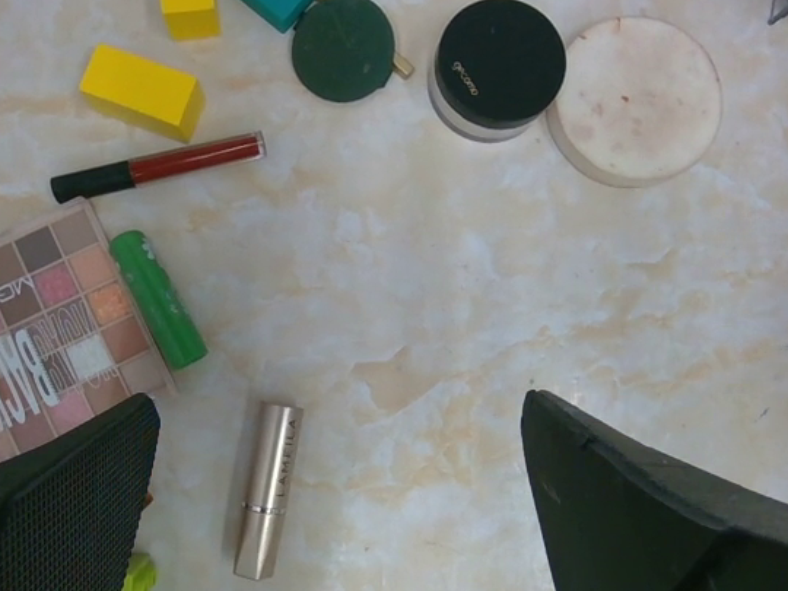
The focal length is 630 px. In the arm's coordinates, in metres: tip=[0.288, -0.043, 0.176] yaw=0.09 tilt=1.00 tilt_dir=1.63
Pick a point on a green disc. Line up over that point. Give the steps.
Green disc: at (343, 47)
Spot straight below the gripper: (321, 409)
Offset right in the image ~ 0.009 m
Offset up in the image ~ 0.179 m
Image right, in the arm's axes = (cos(yaw), sin(yaw)) = (cos(0.09), sin(0.09)) = (0.996, 0.090)
Image up, in the arm's axes = (-sin(yaw), cos(yaw)) = (-0.090, 0.996)
Move = offset right * image right + offset up * image up = 0.009 * (0.996, 0.090) + 0.179 * (-0.090, 0.996) = (-0.007, 0.179) m
Goal = tip + move = (0.288, -0.043) + (-0.007, 0.179) = (0.281, 0.136) m
Distance to move = sqrt((-0.007)**2 + 0.179**2) = 0.179 m
Lined up to begin with (within 0.02 m)? 0.179 >= 0.02, so no
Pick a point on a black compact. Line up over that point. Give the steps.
Black compact: at (498, 69)
Spot straight below the gripper: (321, 409)
Offset right in the image ~ 0.081 m
Offset up in the image ~ 0.159 m
Image right, in the arm's axes = (cos(yaw), sin(yaw)) = (cos(0.09), sin(0.09)) = (0.996, 0.090)
Image up, in the arm's axes = (-sin(yaw), cos(yaw)) = (-0.090, 0.996)
Move = offset right * image right + offset up * image up = 0.081 * (0.996, 0.090) + 0.159 * (-0.090, 0.996) = (0.066, 0.166) m
Goal = tip + move = (0.288, -0.043) + (0.066, 0.166) = (0.354, 0.123) m
Distance to move = sqrt(0.066**2 + 0.166**2) = 0.179 m
Lined up to begin with (within 0.02 m)? 0.179 >= 0.02, so no
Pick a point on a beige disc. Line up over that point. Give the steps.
Beige disc: at (635, 113)
Spot straight below the gripper: (321, 409)
Offset right in the image ~ 0.156 m
Offset up in the image ~ 0.148 m
Image right, in the arm's axes = (cos(yaw), sin(yaw)) = (cos(0.09), sin(0.09)) = (0.996, 0.090)
Image up, in the arm's axes = (-sin(yaw), cos(yaw)) = (-0.090, 0.996)
Move = offset right * image right + offset up * image up = 0.156 * (0.996, 0.090) + 0.148 * (-0.090, 0.996) = (0.142, 0.161) m
Goal = tip + move = (0.288, -0.043) + (0.142, 0.161) = (0.430, 0.118) m
Distance to move = sqrt(0.142**2 + 0.161**2) = 0.215 m
Lined up to begin with (within 0.02 m)? 0.215 >= 0.02, so no
